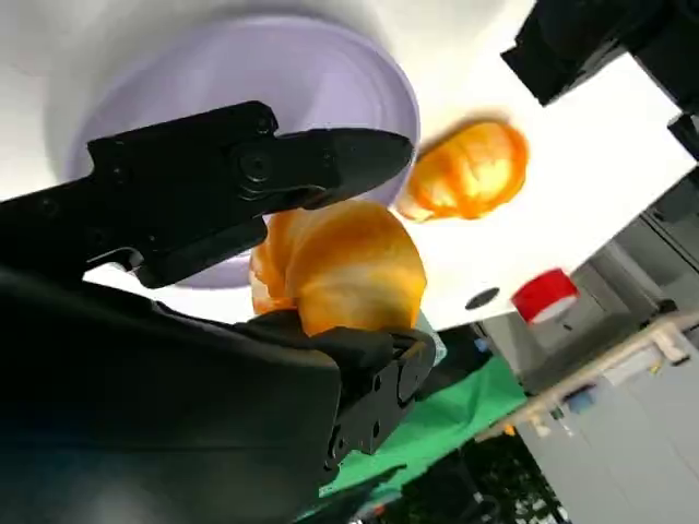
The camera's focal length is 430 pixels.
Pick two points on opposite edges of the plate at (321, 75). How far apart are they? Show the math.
Real size ≈ 14.0 cm
Edges: (100, 102), (402, 73)
Apparent size = √((402 − 100)² + (102 − 73)²) = 303 px
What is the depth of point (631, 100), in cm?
37.9
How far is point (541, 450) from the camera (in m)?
2.533
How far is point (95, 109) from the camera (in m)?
0.168
